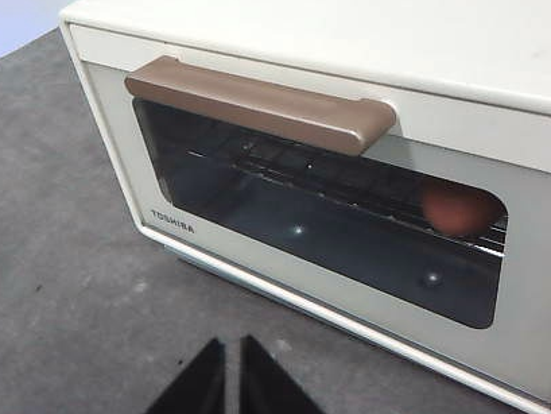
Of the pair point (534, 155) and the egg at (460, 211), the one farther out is the egg at (460, 211).
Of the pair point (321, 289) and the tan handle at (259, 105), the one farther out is point (321, 289).
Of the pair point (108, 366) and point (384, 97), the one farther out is point (108, 366).
